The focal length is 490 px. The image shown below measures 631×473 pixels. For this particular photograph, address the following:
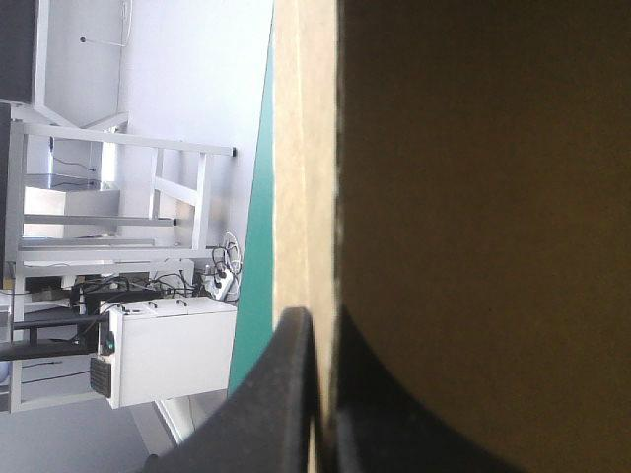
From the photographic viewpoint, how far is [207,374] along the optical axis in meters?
2.263

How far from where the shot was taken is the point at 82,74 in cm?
384.6

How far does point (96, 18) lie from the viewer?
3870 millimetres

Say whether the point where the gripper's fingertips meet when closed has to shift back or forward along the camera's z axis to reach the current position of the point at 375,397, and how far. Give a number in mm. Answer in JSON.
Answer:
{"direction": "back", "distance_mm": 43}

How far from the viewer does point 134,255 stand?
244.6 centimetres

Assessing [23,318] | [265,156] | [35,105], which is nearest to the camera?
[265,156]

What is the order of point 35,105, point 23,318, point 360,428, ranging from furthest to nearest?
point 35,105 → point 23,318 → point 360,428

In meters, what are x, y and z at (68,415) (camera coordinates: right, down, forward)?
(-1.567, 1.312, 3.179)

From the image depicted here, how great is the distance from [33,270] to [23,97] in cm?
159.0

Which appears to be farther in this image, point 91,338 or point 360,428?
point 91,338

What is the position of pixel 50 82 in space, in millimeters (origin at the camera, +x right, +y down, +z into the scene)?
(-1975, -988, 3733)

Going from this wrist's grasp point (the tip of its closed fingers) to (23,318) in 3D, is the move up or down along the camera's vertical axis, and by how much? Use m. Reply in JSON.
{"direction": "down", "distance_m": 0.454}

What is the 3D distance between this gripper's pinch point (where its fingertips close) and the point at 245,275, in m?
0.453

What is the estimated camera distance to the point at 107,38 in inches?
154.82

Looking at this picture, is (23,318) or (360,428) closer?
(360,428)

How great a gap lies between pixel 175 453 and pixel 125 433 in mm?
3597

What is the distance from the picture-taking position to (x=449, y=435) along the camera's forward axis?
2.61 inches

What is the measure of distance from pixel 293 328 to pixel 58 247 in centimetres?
247.9

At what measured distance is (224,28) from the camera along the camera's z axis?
100.85 inches

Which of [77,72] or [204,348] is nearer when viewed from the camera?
[204,348]

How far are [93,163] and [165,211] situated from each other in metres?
1.333

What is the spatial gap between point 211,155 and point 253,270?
201.2 centimetres

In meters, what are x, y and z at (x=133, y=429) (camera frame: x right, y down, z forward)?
(-1.162, 1.419, 3.218)

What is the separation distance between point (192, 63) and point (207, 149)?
0.748m

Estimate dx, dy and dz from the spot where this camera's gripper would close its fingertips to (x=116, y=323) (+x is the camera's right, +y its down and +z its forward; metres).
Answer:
(-0.815, 0.435, 1.933)

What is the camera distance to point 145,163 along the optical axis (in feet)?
11.472

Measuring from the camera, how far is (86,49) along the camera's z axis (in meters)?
3.850
